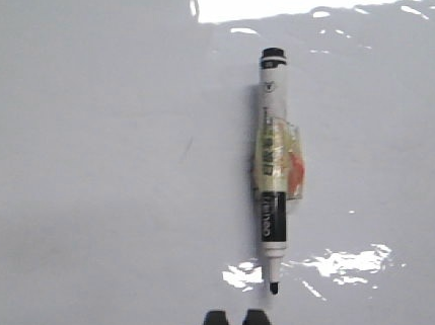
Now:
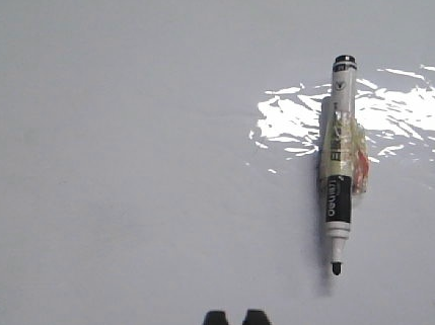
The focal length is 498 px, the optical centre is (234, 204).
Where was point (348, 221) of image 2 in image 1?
[284, 239]
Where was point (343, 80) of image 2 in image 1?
[272, 80]
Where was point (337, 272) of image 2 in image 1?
[274, 292]
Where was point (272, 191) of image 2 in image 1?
[204, 202]
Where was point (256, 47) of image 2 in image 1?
[175, 28]
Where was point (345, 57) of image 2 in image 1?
[273, 50]
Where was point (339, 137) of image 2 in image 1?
[271, 148]
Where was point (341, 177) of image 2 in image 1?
[275, 193]
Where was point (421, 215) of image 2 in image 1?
[358, 216]
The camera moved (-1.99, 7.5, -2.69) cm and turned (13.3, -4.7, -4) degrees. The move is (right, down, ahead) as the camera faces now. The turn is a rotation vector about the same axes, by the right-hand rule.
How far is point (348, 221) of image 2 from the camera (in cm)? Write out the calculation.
Same point in image 1: (284, 239)
Lens distortion: small
Corrected for the turn = (284, 239) rotated by (-13.3, 4.7, 4) degrees = (322, 366)
Disparity in y = 366 − 221 = 145 px
Pixels from centre = 366 − 204 = 162 px
Depth = (focal length × move down − pixels from centre × move ahead) / disparity = (498 × 7.5 − 162 × (-2.69)) / 145 = (3735 − (-435.78)) / 145 = 4170.78 / 145 = 28.8 cm
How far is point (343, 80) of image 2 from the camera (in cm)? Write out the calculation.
Same point in image 1: (272, 80)
Lens distortion: small
Corrected for the turn = (272, 80) rotated by (-13.3, 4.7, 4) degrees = (316, 202)
Disparity in y = 202 − 80 = 122 px
Pixels from centre = 202 − 204 = -2 px
Depth = (focal length × move down − pixels from centre × move ahead) / disparity = (498 × 7.5 − (-2) × (-2.69)) / 122 = (3735 − 5.38) / 122 = 3729.62 / 122 = 30.6 cm
